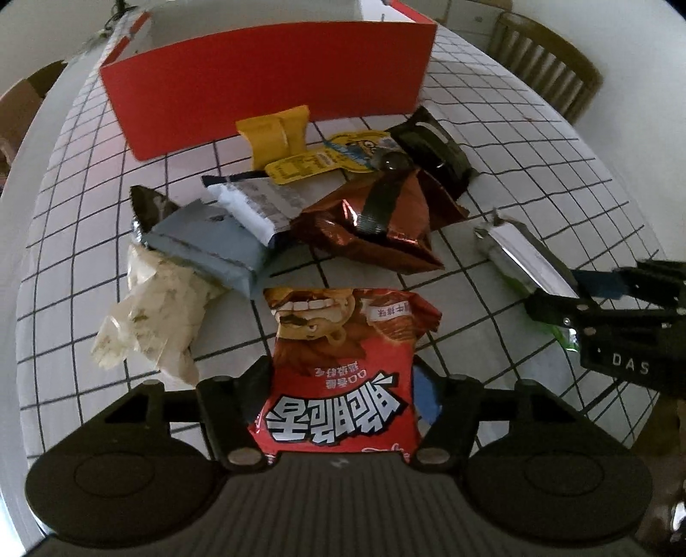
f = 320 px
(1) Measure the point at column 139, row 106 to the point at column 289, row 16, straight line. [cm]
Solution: Best guess: 25.8 cm.
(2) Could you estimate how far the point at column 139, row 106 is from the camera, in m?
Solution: About 0.189 m.
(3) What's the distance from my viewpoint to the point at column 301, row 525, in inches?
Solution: Close to 1.6 in.
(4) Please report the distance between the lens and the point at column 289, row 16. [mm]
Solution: Depth: 308 mm.
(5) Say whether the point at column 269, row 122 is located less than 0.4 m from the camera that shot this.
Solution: Yes
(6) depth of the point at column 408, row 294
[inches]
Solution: That's 6.2 in.
